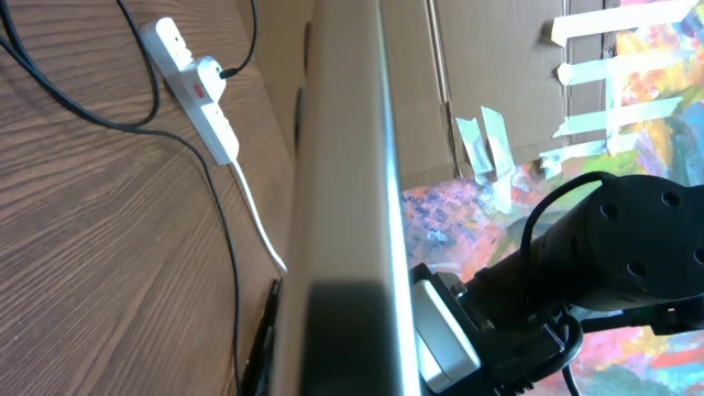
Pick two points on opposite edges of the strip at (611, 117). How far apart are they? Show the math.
Actual size ≈ 31.4 cm
Endpoints: (558, 128), (675, 106)
Size in the image = √((675 − 558)² + (128 − 106)²) = 119 px
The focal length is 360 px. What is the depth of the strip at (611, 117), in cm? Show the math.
Distance = focal length × actual size ÷ size in the image = 360 × 31.4 ÷ 119 = 95.0 cm
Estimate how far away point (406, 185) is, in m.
1.034
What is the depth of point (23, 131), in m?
0.256
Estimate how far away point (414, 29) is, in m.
0.855
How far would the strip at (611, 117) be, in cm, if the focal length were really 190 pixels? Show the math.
Distance = focal length × actual size ÷ size in the image = 190 × 31.4 ÷ 119 = 50.1 cm
